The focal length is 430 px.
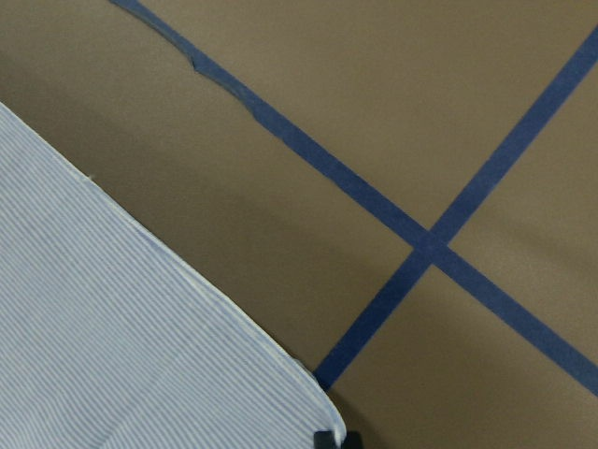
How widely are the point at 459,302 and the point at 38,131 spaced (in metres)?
0.224

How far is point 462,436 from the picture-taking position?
18.4cm

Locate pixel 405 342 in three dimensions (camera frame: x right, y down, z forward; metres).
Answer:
(0.047, 0.053, 0.191)

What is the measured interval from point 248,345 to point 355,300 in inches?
2.03

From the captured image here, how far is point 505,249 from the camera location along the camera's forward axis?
18.9 centimetres

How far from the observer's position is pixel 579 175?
18.9 centimetres

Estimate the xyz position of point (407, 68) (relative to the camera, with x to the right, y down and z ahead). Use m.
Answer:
(0.050, -0.072, 0.203)

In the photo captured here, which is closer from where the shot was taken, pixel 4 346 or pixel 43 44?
pixel 4 346

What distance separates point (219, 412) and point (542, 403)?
13.6cm

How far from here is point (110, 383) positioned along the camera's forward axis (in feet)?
0.635

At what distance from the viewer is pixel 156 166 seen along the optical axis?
21.4 centimetres

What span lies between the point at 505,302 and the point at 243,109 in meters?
0.149

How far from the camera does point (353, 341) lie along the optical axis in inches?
7.63

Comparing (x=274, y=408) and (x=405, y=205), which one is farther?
(x=405, y=205)

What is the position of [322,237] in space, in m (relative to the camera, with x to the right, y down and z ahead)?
(0.010, 0.006, 0.200)

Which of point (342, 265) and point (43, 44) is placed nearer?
point (342, 265)

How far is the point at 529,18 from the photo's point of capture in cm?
19.8

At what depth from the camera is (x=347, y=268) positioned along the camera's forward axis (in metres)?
0.197

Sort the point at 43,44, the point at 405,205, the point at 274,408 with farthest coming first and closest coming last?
the point at 43,44 > the point at 405,205 > the point at 274,408

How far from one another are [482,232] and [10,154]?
0.231 meters

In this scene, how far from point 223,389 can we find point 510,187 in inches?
5.98

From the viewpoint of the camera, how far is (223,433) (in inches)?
6.98

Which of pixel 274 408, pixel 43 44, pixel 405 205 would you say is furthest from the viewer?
pixel 43 44
